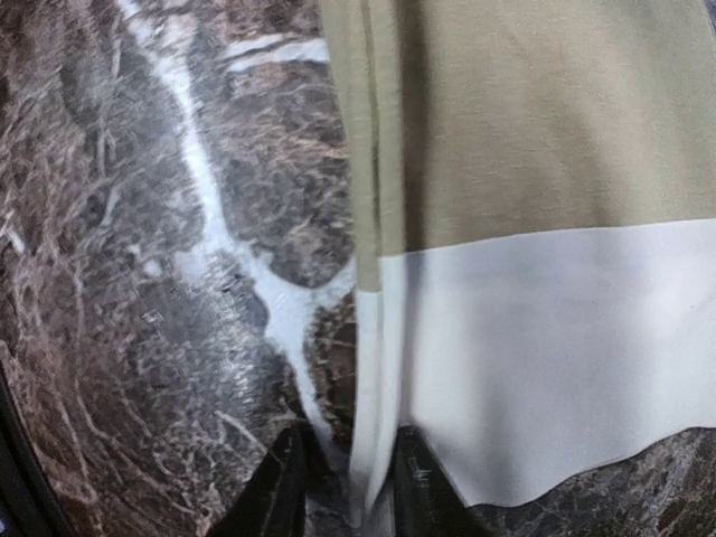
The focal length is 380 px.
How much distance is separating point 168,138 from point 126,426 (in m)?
0.084

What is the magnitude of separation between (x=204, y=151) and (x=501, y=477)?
122 millimetres

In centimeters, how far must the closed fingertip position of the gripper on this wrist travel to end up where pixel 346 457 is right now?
0.2

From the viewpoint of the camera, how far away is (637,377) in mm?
90

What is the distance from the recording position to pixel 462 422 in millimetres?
92

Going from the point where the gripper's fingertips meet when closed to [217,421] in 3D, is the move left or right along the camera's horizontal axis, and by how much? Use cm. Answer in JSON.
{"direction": "left", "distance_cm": 3.6}

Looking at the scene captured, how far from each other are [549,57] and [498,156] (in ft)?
0.114

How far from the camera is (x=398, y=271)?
0.089m

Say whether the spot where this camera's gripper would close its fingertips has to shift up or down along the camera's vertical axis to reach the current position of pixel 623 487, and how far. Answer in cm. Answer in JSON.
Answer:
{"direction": "down", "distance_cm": 2.6}

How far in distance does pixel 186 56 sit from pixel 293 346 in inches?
3.27

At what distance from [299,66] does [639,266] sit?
0.108m

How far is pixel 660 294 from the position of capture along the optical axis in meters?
0.087

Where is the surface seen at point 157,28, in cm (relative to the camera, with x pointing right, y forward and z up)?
(-5.5, 8.6, 6.9)

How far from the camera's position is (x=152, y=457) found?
9.6 cm

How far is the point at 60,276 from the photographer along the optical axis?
0.092 m

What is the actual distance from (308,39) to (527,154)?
0.063 metres

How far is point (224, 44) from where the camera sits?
3.42 inches

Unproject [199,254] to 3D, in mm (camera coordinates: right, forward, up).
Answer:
(-37, 91, 4)

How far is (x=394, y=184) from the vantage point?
8.7 centimetres

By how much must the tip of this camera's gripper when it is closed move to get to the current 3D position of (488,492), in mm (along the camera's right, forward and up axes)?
(41, 1, -14)

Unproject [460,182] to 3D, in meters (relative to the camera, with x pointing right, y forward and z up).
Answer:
(0.027, 0.087, 0.020)

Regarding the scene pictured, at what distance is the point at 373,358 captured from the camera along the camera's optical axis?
9.1 centimetres
